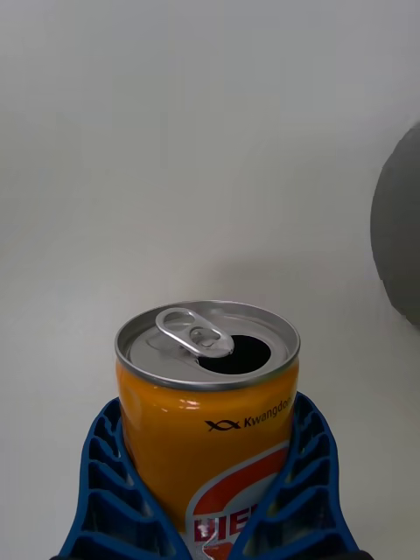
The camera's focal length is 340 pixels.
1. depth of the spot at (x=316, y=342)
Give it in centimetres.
21.0
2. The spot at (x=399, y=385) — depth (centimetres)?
21.5
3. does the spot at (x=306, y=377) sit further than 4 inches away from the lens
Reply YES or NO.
YES
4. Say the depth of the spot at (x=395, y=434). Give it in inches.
8.5
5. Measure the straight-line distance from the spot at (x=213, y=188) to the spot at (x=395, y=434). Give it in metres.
0.191
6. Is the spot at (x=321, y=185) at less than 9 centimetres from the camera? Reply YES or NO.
NO
